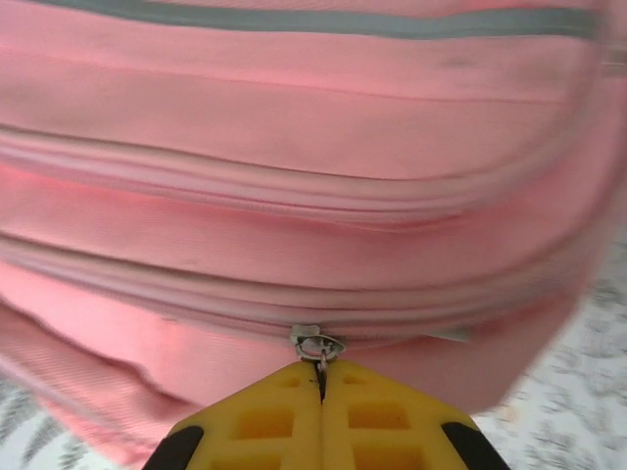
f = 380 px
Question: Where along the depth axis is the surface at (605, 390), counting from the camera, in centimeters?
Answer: 21.7 centimeters

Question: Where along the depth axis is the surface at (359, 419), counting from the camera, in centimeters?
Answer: 7.0 centimeters

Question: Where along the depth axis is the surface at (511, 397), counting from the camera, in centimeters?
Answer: 21.5 centimeters

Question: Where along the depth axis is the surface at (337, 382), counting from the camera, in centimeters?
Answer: 7.9 centimeters

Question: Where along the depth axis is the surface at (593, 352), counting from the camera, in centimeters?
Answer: 21.9 centimeters

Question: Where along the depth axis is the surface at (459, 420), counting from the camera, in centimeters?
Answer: 6.3 centimeters

